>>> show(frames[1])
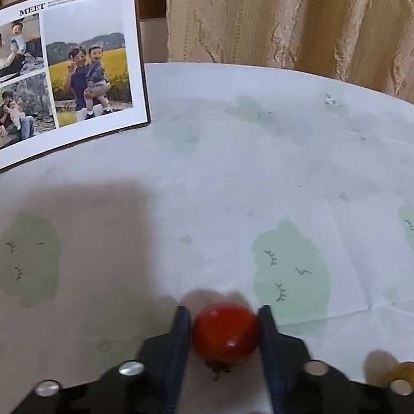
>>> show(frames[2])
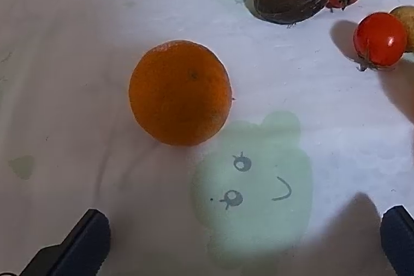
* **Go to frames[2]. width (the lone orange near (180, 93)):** 1.5in
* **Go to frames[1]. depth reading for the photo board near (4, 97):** 6.3in
